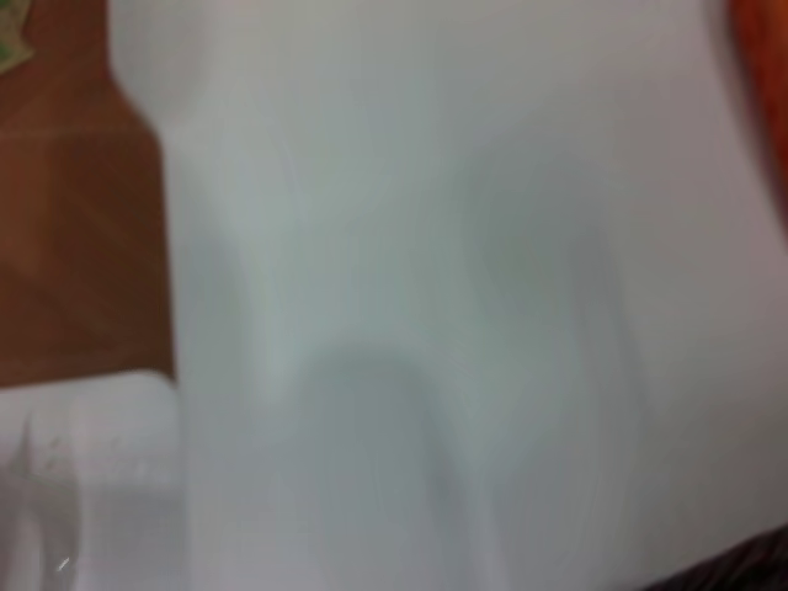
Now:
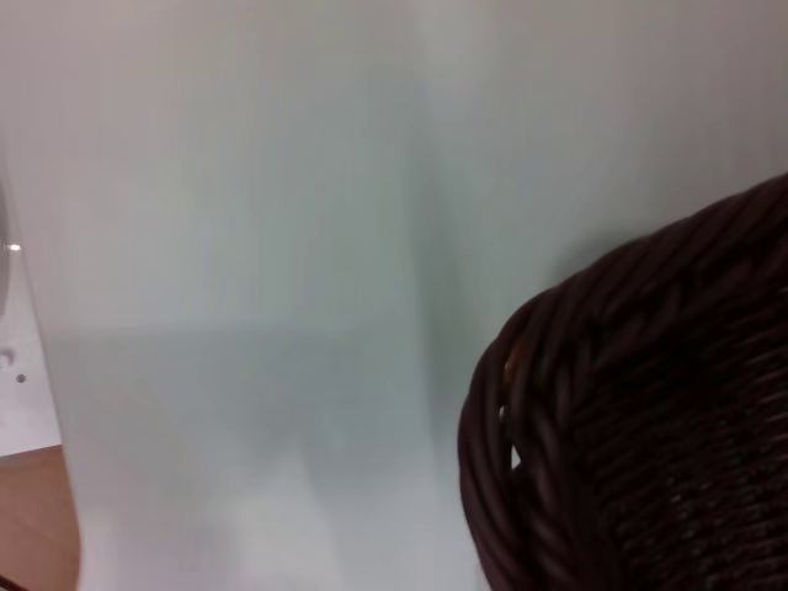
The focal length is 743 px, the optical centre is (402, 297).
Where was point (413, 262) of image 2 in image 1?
out of view
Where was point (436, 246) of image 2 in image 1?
out of view
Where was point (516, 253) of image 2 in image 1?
out of view
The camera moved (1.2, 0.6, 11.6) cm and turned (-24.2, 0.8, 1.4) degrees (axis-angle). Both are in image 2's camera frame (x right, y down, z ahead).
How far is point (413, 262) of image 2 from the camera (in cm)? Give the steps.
Same point in image 1: out of view, so can't triangulate
Depth by eye ≈ 30.6 cm
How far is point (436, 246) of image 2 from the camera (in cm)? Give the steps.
Same point in image 1: out of view, so can't triangulate
Depth by eye ≈ 30.4 cm
